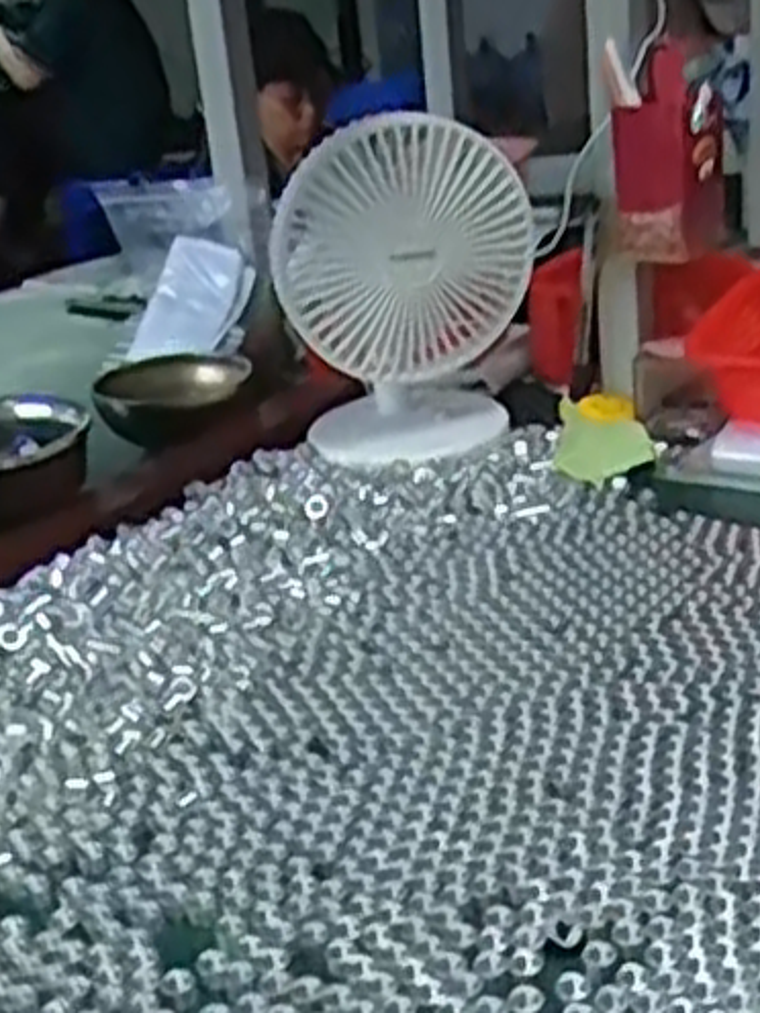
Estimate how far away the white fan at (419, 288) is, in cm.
91.3
